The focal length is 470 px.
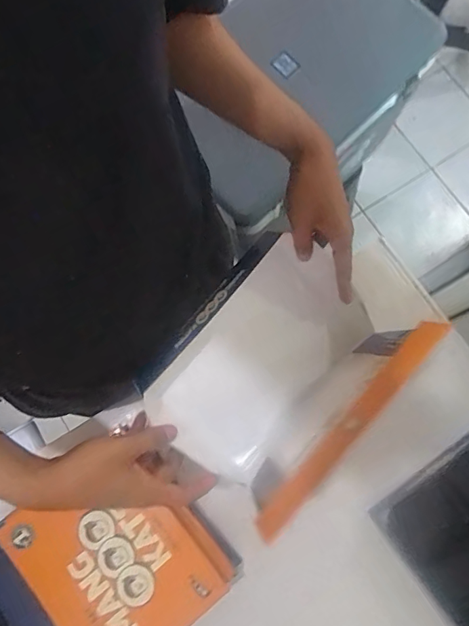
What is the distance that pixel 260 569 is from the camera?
62.7cm

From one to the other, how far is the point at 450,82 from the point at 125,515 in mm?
1902

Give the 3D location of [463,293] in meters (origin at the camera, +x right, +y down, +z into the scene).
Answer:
(0.721, -0.061, 1.466)

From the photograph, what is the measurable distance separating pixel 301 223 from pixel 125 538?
15.94 inches

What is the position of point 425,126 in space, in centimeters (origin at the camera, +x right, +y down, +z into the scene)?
(70.0, -68.3, 170.7)

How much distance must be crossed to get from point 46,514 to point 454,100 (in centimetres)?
186.3

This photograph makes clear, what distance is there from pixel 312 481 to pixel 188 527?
0.253m

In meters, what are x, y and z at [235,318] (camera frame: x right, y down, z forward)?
(0.001, 0.006, 0.526)

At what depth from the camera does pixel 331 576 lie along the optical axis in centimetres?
61.2

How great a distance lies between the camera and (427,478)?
1.996ft

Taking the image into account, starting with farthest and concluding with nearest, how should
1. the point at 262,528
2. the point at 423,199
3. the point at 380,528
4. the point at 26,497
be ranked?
the point at 423,199, the point at 380,528, the point at 26,497, the point at 262,528

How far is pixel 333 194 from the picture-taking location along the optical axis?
0.465 metres

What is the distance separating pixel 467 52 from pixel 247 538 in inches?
73.98

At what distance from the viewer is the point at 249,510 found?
642 millimetres

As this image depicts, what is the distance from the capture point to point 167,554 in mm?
530

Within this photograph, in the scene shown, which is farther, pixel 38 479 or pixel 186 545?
pixel 186 545

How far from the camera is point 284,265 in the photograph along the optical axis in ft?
1.770

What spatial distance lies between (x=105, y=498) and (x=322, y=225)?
1.097 ft

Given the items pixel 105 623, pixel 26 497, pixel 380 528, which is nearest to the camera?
pixel 26 497

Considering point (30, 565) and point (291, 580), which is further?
point (291, 580)

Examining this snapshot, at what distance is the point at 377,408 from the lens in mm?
354

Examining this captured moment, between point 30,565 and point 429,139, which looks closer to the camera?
point 30,565

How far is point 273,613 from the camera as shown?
608 mm
